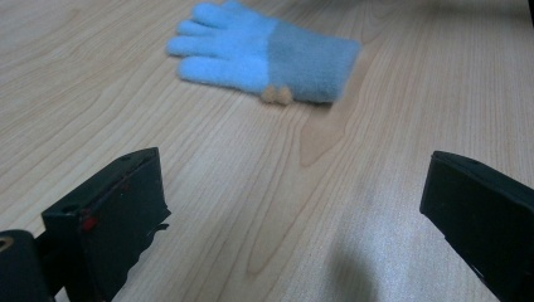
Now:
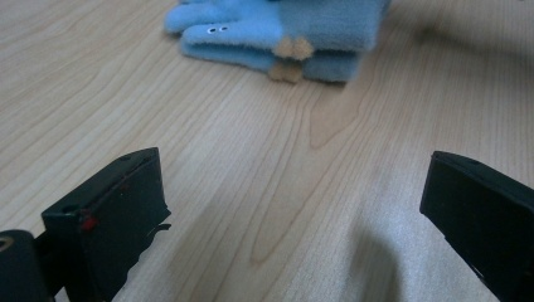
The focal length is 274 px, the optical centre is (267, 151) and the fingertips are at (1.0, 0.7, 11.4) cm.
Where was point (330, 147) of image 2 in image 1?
[319, 165]
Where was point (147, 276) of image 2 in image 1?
[150, 289]
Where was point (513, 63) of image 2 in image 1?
[483, 86]
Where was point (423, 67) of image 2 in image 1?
[403, 90]
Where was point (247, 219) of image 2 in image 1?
[243, 234]
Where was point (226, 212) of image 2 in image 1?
[223, 227]
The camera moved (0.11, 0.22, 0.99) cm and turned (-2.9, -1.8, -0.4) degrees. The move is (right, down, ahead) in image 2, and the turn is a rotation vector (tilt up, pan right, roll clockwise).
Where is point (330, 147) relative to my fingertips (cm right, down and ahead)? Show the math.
Same point in image 1: (319, 165)
Lens distortion: small
Without the rotation = (319, 165) rotated by (2.9, 1.8, 0.4) degrees = (328, 152)
Disparity in y = 152 − 147 = 5 px, too small to triangulate
Estimated depth ≈ 13.1 cm
Right of the camera = (x − centre x) × depth / focal length = (330 − 267) × 13.1 / 274 = 3.0 cm
Down from the camera = (y − centre y) × depth / focal length = (147 − 151) × 13.1 / 274 = -0.2 cm
Offset = (right, down, depth) − fingertips = (3.0, -0.2, 13.1) − (1.0, 0.7, 11.4) = (2.0, -0.9, 1.7) cm
If I closed now, would that point be between the fingertips? no
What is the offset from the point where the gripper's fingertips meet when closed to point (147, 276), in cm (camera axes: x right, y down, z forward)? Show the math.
Same point in image 1: (150, 289)
Lens distortion: small, but the shift is too small to rely on once the turn is undone
Estimated depth ≈ 9.7 cm
Right of the camera = (x − centre x) × depth / focal length = (147 − 267) × 9.7 / 274 = -4.2 cm
Down from the camera = (y − centre y) × depth / focal length = (276 − 151) × 9.7 / 274 = 4.4 cm
Offset = (right, down, depth) − fingertips = (-4.2, 4.4, 9.7) − (1.0, 0.7, 11.4) = (-5.2, 3.7, -1.7) cm
If I closed now, would that point be between the fingertips? no
